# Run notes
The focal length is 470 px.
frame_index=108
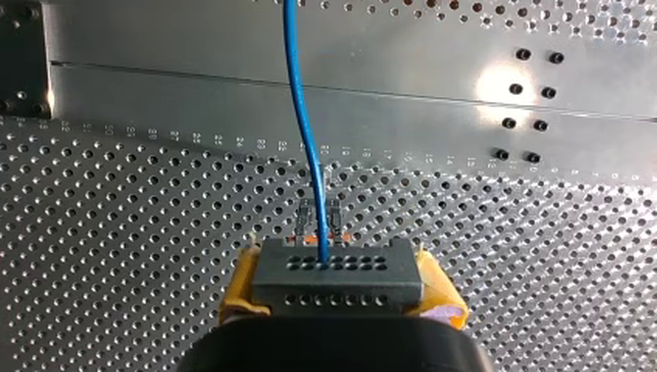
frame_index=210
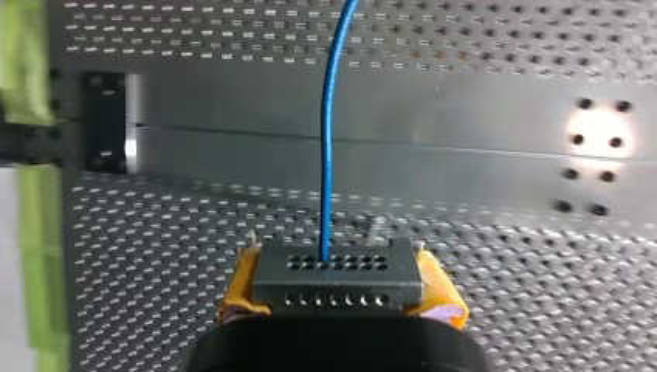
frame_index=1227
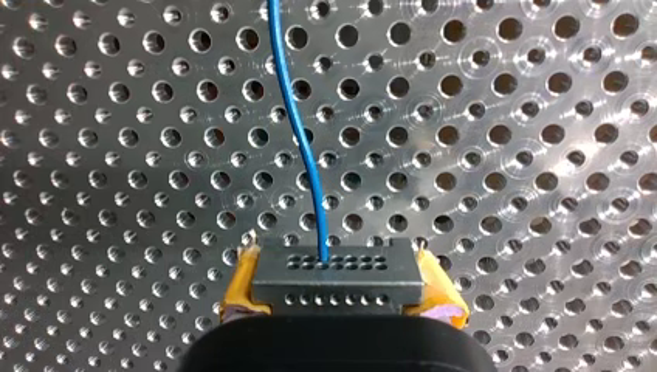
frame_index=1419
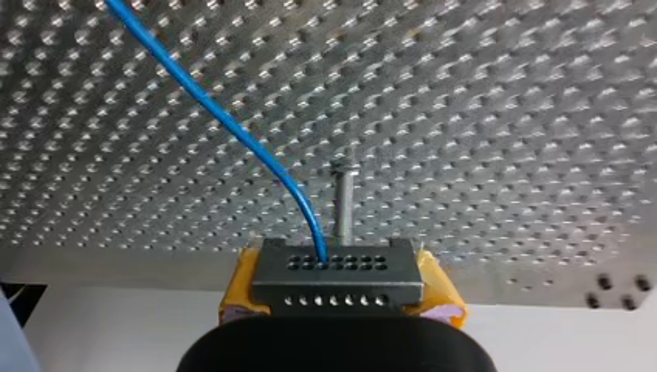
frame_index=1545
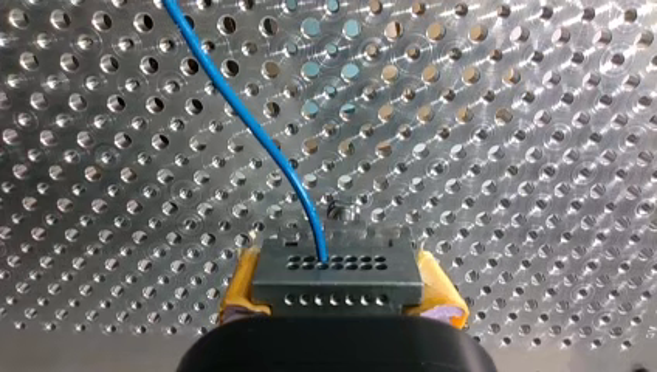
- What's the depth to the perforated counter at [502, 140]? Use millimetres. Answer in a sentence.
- Along the camera's viewing axis, the perforated counter at [502, 140] is 250 mm out.
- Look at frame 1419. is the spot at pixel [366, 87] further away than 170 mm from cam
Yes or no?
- yes
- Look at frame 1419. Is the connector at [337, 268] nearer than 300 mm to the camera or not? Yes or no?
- yes
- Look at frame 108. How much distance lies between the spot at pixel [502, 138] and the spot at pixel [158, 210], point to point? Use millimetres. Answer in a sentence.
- The distance of the spot at pixel [502, 138] from the spot at pixel [158, 210] is about 335 mm.
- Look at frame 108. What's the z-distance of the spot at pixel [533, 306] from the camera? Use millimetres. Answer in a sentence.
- The image puts the spot at pixel [533, 306] at a depth of 492 mm.
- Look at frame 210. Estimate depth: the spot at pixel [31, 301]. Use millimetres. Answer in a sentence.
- The image puts the spot at pixel [31, 301] at a depth of 526 mm.
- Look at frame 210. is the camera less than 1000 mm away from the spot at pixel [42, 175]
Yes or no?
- yes
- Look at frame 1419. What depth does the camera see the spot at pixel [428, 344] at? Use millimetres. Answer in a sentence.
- Measured from the camera, the spot at pixel [428, 344] is 77 mm away.
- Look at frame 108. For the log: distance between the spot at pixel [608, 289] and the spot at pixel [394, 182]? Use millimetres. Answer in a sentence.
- From the spot at pixel [608, 289] to the spot at pixel [394, 182] it is 255 mm.
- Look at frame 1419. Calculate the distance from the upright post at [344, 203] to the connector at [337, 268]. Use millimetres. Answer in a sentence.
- The upright post at [344, 203] and the connector at [337, 268] sit about 177 mm from each other.
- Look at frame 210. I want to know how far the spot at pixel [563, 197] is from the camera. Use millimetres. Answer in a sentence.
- The spot at pixel [563, 197] lies at roughly 416 mm from the camera.
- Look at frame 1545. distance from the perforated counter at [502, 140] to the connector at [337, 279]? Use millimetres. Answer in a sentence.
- The distance separating the perforated counter at [502, 140] and the connector at [337, 279] is roughly 171 mm.
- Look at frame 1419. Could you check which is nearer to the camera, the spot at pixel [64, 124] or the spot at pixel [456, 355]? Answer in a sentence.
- In the comparison between the spot at pixel [64, 124] and the spot at pixel [456, 355], the closer to the camera is the spot at pixel [456, 355].
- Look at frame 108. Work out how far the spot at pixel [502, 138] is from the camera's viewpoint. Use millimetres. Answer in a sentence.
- The spot at pixel [502, 138] lies at roughly 437 mm from the camera.
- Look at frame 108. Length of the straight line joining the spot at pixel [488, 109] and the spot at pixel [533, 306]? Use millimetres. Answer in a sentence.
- The estimated distance from the spot at pixel [533, 306] to the spot at pixel [488, 109] is 216 mm.
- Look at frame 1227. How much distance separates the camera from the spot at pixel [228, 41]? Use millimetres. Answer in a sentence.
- The camera sees the spot at pixel [228, 41] at a depth of 189 mm.
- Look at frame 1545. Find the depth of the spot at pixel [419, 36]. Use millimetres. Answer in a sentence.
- The camera is separated from the spot at pixel [419, 36] by 227 mm.
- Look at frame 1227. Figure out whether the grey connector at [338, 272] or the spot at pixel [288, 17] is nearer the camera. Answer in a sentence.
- Between the spot at pixel [288, 17] and the grey connector at [338, 272], the lens is nearest to the grey connector at [338, 272].
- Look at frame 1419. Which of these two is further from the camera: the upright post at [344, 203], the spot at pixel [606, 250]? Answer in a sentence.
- For the upright post at [344, 203] versus the spot at pixel [606, 250], the deeper object is the spot at pixel [606, 250].
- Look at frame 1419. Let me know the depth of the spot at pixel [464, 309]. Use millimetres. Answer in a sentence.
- From where the picture was taken, the spot at pixel [464, 309] is about 115 mm away.
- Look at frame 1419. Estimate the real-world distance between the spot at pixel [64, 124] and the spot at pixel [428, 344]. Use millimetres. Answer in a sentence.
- The actual distance between the spot at pixel [64, 124] and the spot at pixel [428, 344] is close to 308 mm.
